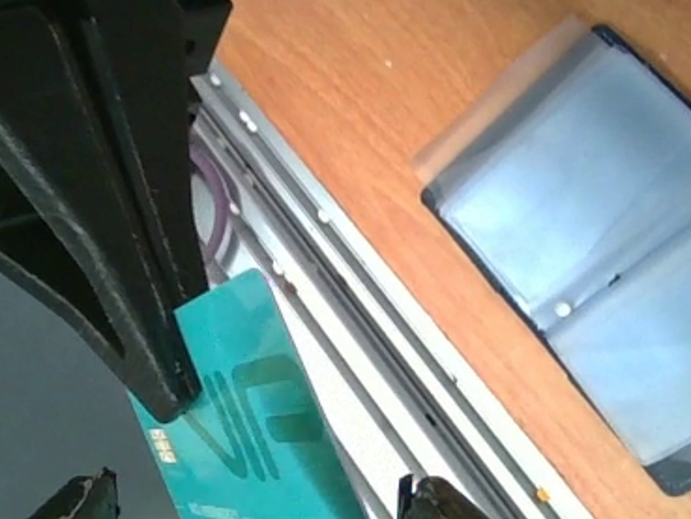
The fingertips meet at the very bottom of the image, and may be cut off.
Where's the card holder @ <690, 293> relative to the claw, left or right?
right
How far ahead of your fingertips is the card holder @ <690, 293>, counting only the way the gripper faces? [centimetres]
~16.3 centimeters
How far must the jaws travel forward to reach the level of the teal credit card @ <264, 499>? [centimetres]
~2.6 centimeters
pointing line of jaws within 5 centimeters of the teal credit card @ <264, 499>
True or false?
true
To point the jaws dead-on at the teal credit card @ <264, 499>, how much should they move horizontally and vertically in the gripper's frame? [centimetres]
right 0.1 centimeters / down 2.3 centimeters
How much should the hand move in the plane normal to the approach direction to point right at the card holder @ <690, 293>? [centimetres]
right 15.7 centimeters / down 5.8 centimeters
